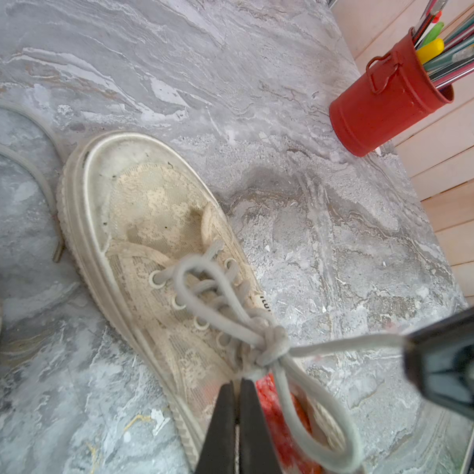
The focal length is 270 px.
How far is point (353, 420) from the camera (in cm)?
24.9
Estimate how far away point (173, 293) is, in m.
0.14
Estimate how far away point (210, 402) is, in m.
0.14
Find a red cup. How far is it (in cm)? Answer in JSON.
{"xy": [392, 96], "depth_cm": 31.2}
